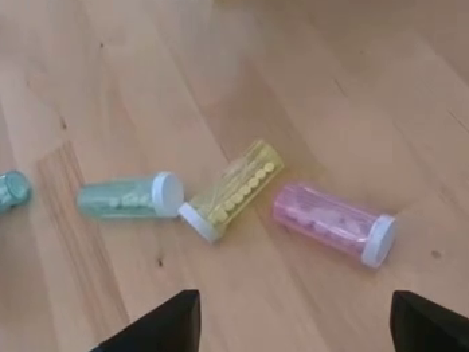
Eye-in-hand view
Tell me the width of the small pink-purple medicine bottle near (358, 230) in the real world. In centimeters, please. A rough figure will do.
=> 2 cm
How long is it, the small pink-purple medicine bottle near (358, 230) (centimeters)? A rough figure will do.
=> 6 cm
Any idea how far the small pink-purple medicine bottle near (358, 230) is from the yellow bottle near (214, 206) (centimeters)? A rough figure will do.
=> 8 cm
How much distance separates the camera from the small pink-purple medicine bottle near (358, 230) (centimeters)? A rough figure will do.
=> 21 cm
